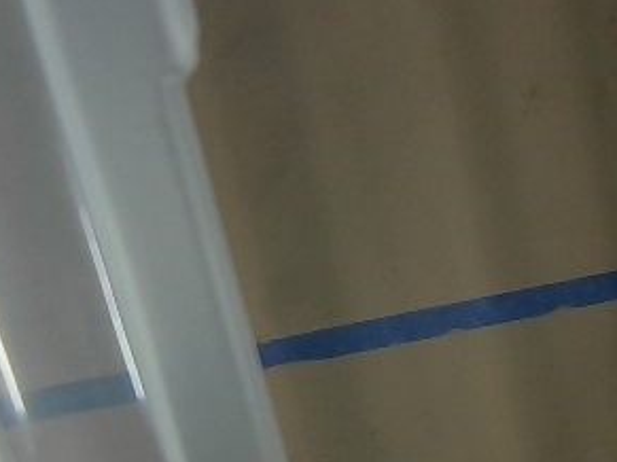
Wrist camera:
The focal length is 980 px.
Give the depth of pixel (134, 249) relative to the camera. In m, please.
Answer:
0.309 m
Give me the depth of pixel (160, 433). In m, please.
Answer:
0.321 m
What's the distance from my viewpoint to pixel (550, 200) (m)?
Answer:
0.302 m
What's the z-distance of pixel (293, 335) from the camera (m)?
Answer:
0.314 m
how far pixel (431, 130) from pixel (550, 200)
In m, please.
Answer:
0.044 m
